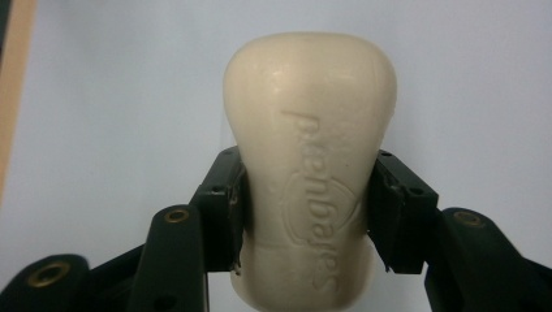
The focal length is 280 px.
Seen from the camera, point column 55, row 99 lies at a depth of 22.0 centimetres.
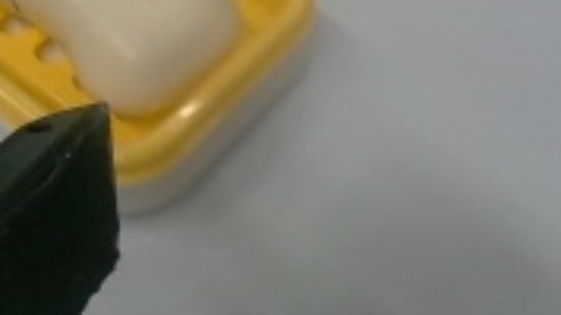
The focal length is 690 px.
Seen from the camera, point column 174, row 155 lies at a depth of 18.0 centimetres.
